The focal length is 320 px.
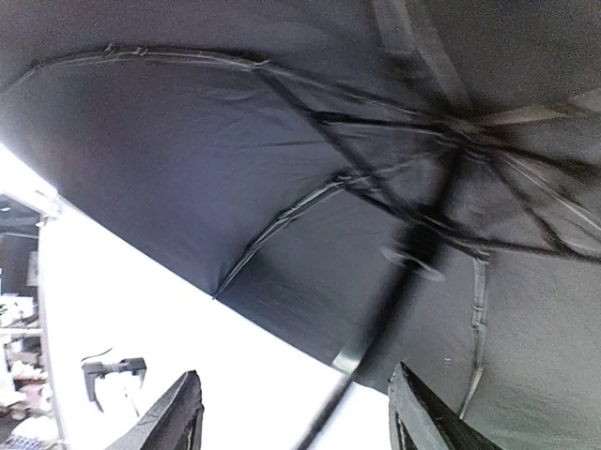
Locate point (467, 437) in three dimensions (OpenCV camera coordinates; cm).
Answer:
(3.8, 4.7, 5.3)

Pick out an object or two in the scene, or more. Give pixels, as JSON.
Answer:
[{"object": "blurred shaft", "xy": [394, 310]}]

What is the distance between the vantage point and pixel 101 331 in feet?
2.212

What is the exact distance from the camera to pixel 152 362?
2.143ft

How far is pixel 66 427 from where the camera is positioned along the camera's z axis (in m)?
0.617

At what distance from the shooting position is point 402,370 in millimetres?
86

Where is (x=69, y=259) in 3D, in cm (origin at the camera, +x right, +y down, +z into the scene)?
(-59.9, 9.8, 72.2)

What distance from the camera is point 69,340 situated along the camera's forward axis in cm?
67.3

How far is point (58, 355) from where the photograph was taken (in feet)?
2.180

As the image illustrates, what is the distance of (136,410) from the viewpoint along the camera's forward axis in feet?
1.122

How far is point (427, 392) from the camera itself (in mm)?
73
